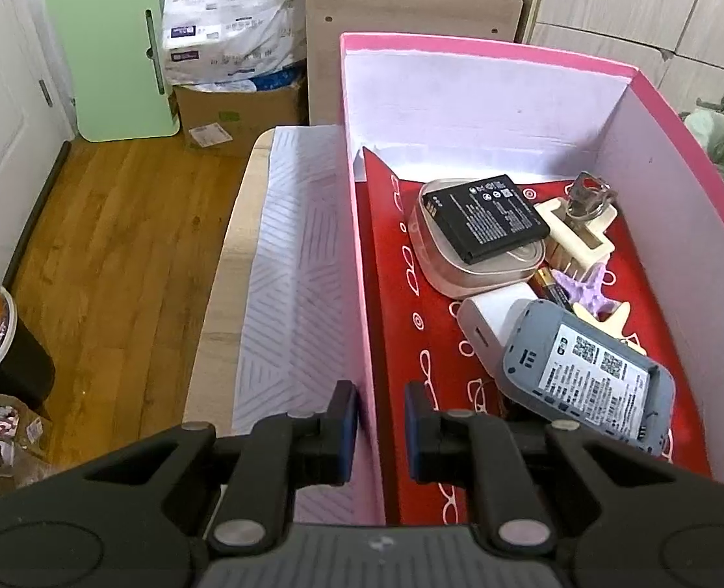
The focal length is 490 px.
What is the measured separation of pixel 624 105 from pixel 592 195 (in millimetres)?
88

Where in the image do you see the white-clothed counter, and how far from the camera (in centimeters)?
(290, 281), 29.7 centimeters

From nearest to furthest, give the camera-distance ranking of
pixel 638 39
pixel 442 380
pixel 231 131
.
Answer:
pixel 442 380, pixel 638 39, pixel 231 131

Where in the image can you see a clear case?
(453, 268)

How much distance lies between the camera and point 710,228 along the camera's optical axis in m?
0.228

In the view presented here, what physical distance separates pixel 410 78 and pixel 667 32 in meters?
0.996

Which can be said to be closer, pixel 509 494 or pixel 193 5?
pixel 509 494

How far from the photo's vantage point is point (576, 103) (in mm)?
305

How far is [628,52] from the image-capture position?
0.911 m

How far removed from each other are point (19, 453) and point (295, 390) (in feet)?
3.004

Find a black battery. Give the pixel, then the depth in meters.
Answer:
[489, 216], 0.276 meters

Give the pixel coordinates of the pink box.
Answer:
(485, 43)

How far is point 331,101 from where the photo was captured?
110.8cm

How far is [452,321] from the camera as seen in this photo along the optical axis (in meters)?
0.266

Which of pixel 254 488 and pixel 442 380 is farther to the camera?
pixel 442 380

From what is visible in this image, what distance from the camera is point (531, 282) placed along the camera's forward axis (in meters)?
0.286

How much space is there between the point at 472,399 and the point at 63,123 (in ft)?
5.597

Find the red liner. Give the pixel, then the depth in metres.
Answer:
(407, 300), 0.261 metres

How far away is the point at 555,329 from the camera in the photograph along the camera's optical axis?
0.244m

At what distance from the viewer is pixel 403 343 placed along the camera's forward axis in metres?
0.243

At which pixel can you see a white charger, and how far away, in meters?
(482,319), 0.248 meters

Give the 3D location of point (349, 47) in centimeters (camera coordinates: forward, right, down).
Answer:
(27.0, -0.8, -15.0)

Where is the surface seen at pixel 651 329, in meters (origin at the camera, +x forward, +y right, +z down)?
(0.273, 0.185, 0.024)
